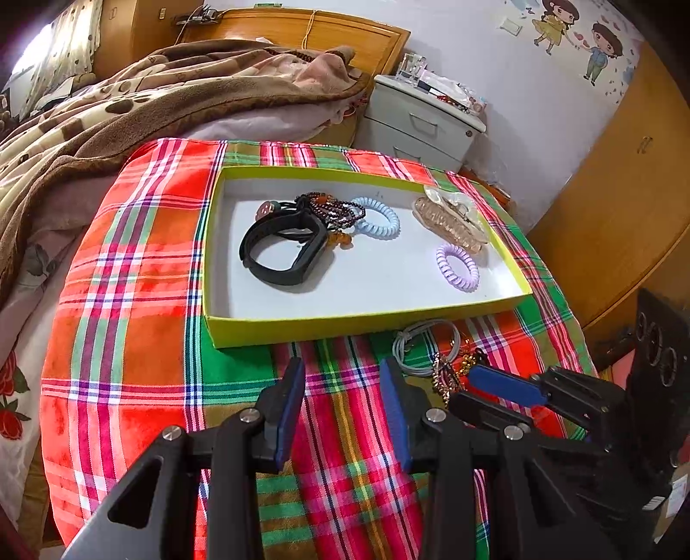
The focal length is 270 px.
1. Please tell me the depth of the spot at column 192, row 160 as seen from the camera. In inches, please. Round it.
9 inches.
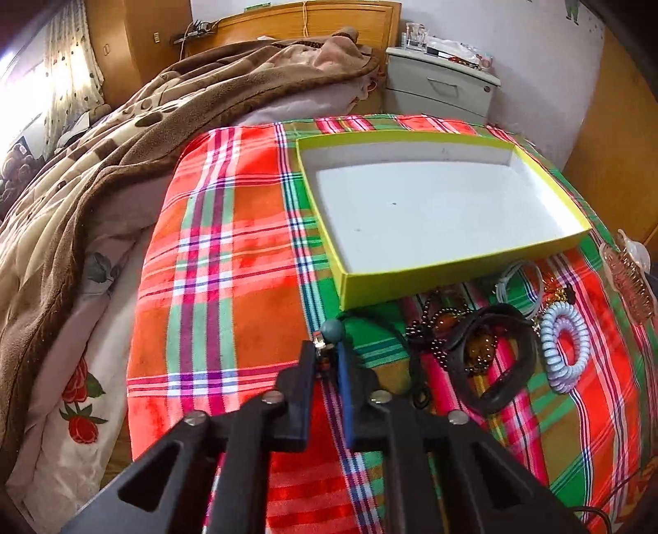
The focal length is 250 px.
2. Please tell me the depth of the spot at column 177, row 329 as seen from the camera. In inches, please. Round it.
5 inches.
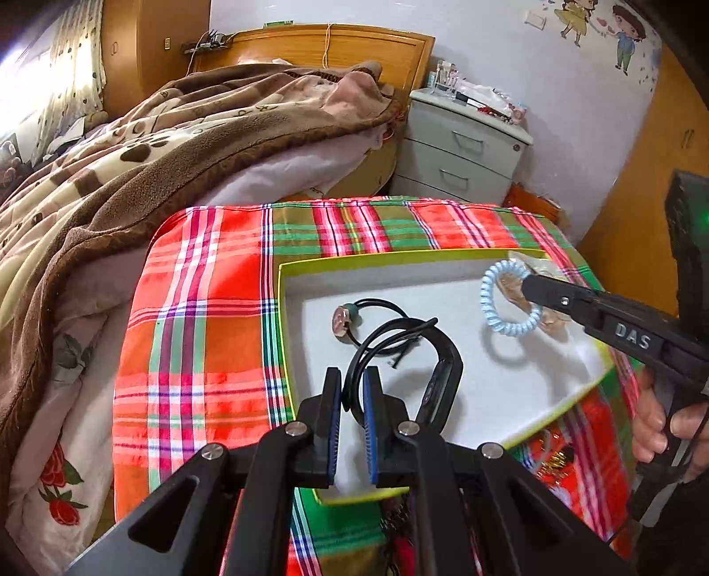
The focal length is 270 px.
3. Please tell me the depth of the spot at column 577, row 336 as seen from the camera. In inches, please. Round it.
8 inches.
